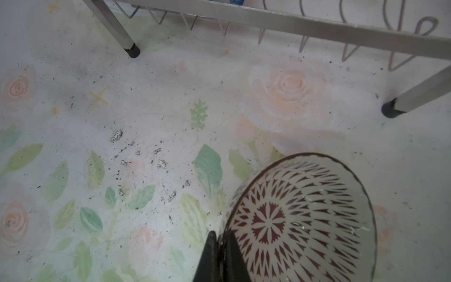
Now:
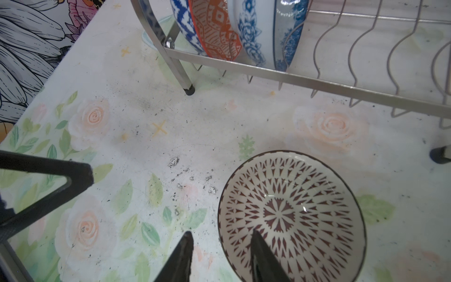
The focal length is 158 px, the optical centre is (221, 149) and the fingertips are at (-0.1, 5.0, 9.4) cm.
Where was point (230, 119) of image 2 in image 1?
[180, 84]
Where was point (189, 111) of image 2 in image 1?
[134, 76]
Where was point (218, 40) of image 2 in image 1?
out of view
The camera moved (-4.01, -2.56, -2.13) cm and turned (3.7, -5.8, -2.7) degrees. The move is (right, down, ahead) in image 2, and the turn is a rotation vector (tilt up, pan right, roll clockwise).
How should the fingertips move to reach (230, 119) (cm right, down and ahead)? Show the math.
Same point in image 1: (180, 84)
Lens distortion: small
With the camera's turn undone = (180, 84) rotated by (-3.7, 5.8, 2.7) degrees = (200, 95)
Disparity in x = 200 - 230 = -30 px
Pixels from centre = 200 - 221 = -21 px
Depth = (focal length * move right - pixels from centre * move ahead) / disparity = (158 * (-4.01) - (-21) * (-2.13)) / (-30) = (-633.58 - 44.73) / (-30) = -678.31 / (-30) = 22.6 cm
Right of the camera ≈ 1.3 cm
Down from the camera ≈ -3.9 cm
From the fingertips = (right, down, depth) - fingertips = (1.3, -3.9, 22.6) - (-0.1, 5.0, 9.4) = (1.4, -8.9, 13.2) cm
Between the fingers? no
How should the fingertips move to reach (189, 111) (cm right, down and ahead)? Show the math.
Same point in image 1: (134, 76)
Lens distortion: small
With the camera's turn undone = (134, 76) rotated by (-3.7, 5.8, 2.7) degrees = (159, 88)
Disparity in x = 159 - 189 = -30 px
Pixels from centre = 159 - 221 = -62 px
Depth = (focal length * move right - pixels from centre * move ahead) / disparity = (158 * (-4.01) - (-62) * (-2.13)) / (-30) = (-633.58 - 132.06) / (-30) = -765.64 / (-30) = 25.5 cm
Right of the camera ≈ -5.0 cm
Down from the camera ≈ -5.8 cm
From the fingertips = (right, down, depth) - fingertips = (-5.0, -5.8, 25.5) - (-0.1, 5.0, 9.4) = (-4.9, -10.8, 16.1) cm
Between the fingers? no
